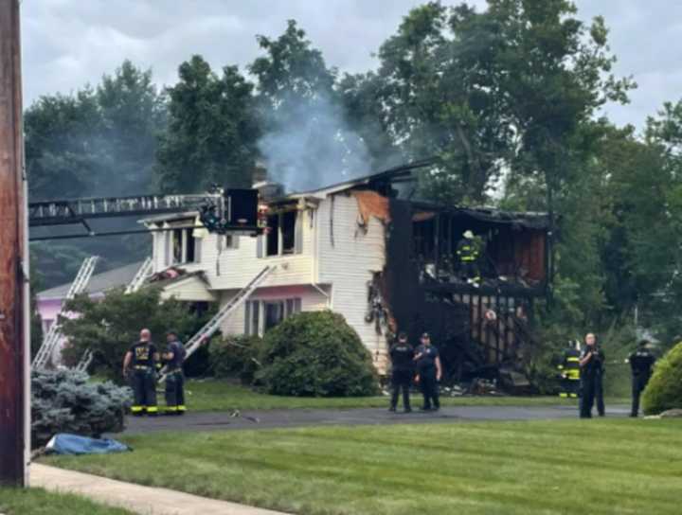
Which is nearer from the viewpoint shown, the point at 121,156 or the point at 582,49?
the point at 582,49

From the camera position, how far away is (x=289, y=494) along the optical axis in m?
12.2

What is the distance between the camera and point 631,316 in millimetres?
59375

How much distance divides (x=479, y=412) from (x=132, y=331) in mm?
10120

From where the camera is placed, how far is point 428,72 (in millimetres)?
51938

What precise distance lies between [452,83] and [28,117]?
31100mm

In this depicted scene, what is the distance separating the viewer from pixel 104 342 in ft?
103

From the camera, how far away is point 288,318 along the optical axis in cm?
3319

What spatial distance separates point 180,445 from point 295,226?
18.8 metres

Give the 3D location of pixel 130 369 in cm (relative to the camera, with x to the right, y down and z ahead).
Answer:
(-398, 212, 2403)

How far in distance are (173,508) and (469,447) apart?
5859 mm

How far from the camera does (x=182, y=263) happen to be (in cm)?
4106

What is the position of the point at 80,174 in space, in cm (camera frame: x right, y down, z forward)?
(-1515, -483, 7412)

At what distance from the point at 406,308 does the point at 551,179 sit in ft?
58.0

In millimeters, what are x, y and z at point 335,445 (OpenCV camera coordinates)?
(-69, 2499, 16906)

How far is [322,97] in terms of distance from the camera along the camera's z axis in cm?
5603

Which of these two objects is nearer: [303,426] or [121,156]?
[303,426]

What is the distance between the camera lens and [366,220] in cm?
3544

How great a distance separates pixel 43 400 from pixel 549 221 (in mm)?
23177

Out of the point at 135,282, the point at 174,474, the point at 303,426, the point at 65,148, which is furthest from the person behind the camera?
the point at 65,148

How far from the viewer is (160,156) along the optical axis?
56531mm

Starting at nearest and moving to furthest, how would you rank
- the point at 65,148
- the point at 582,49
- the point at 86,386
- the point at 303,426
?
1. the point at 86,386
2. the point at 303,426
3. the point at 582,49
4. the point at 65,148

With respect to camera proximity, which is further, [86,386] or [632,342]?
[632,342]
